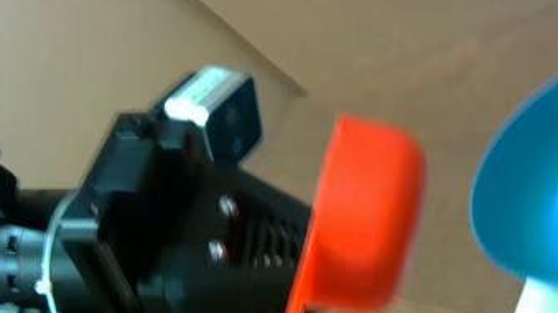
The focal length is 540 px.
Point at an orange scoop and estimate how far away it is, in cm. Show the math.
Location: (374, 170)
Edges: (308, 229), (407, 254)
Size in pixels = sqrt((407 - 308)^2 + (254 - 229)^2) = 102 px
Physical size: about 2.9 cm
Distance from the camera = focal length * physical size / size in pixels = 540 * 2.9 / 102 = 15.4 cm
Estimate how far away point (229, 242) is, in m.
0.191
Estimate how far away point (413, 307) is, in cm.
51.7
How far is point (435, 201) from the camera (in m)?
0.574
